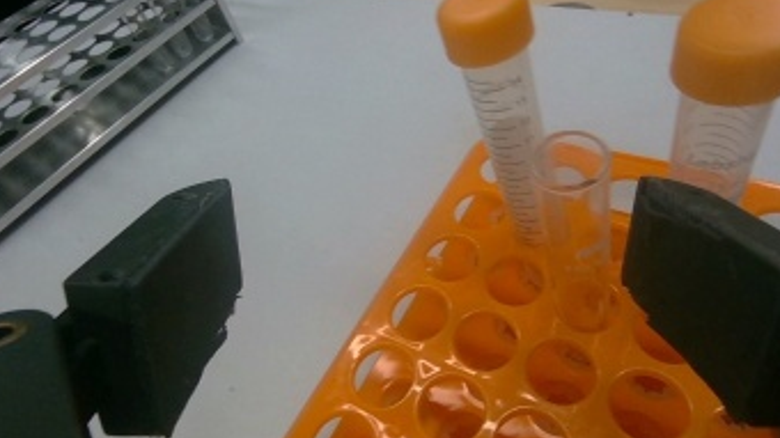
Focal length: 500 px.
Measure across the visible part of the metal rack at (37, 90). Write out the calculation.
Physical size ≈ 11.2 cm
Edges: (1, 23), (102, 145)
Apparent size = √((102 - 1)² + (145 - 23)²) = 158 px
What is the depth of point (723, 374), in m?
0.073
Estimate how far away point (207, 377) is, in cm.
21.6
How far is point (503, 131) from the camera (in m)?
0.131
